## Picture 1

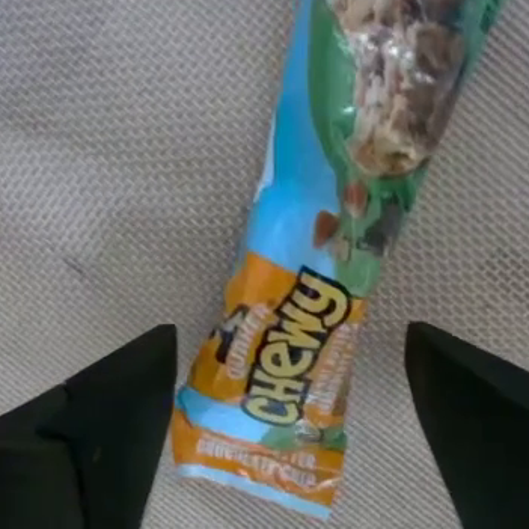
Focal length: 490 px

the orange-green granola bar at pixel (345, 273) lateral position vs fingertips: 0.8 cm right
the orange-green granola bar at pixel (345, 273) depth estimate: 9.1 cm
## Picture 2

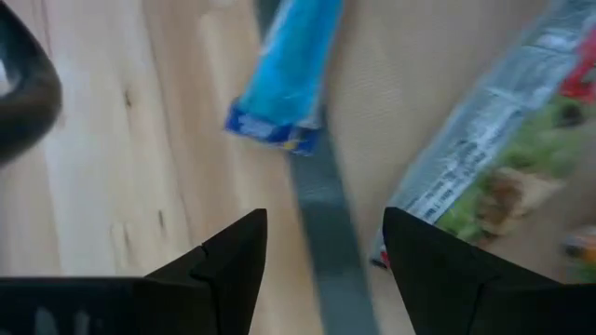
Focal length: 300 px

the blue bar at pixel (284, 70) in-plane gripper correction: 1.7 cm left; 5.2 cm up
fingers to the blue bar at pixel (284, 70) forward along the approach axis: 3.5 cm
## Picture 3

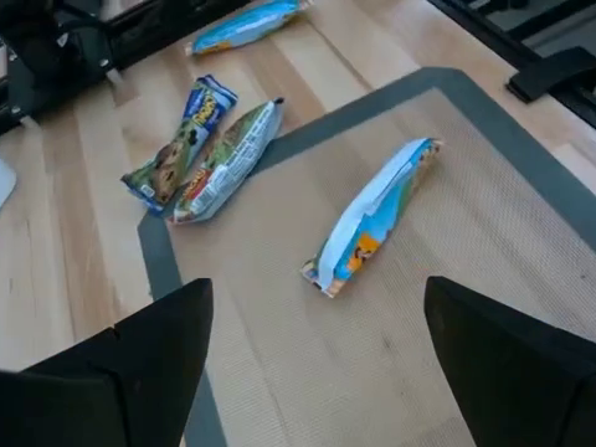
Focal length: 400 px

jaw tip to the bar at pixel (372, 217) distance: 16.3 cm
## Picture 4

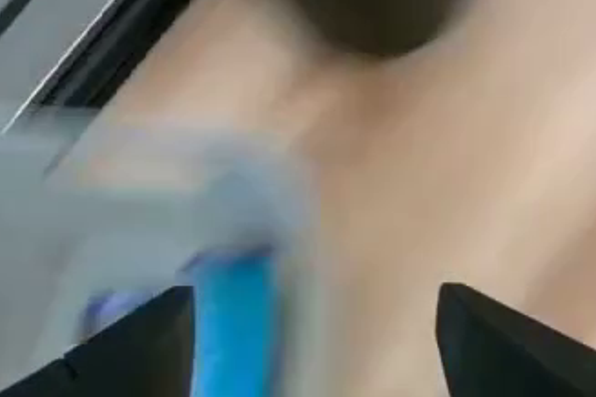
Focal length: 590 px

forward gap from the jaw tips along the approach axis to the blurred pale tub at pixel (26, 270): 12.1 cm
